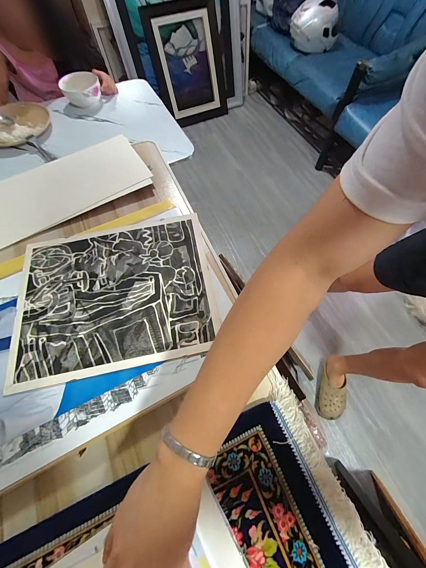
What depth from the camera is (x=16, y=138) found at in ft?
2.363

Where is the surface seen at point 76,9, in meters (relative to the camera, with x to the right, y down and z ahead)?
(-0.842, -1.710, 1.455)

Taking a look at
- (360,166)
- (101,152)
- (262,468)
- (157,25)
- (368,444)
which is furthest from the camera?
(157,25)

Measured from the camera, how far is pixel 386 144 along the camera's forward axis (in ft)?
0.565

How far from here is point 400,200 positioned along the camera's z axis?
172 mm

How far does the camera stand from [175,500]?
234mm

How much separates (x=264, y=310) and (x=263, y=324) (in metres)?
0.014

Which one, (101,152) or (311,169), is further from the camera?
(311,169)

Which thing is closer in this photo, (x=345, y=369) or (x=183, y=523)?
(x=183, y=523)

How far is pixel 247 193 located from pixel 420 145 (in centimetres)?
150.4

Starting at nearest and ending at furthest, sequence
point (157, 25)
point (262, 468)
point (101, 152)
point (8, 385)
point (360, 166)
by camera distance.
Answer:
point (360, 166) < point (262, 468) < point (8, 385) < point (101, 152) < point (157, 25)

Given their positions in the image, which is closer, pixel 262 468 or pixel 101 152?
pixel 262 468

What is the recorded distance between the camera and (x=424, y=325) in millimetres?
1105

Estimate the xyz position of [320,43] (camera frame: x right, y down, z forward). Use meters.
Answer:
(0.683, -1.536, 1.448)

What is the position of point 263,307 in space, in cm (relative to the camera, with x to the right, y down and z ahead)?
(4.9, 2.2, 23.4)

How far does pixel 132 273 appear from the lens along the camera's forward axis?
0.410m

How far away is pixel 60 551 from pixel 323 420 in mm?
974

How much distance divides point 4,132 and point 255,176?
51.58 inches

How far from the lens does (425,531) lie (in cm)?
80.4

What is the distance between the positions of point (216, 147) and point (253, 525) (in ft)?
6.062

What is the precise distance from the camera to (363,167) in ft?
0.604

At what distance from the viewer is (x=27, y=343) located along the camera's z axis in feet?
1.229

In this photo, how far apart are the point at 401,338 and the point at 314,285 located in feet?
4.025
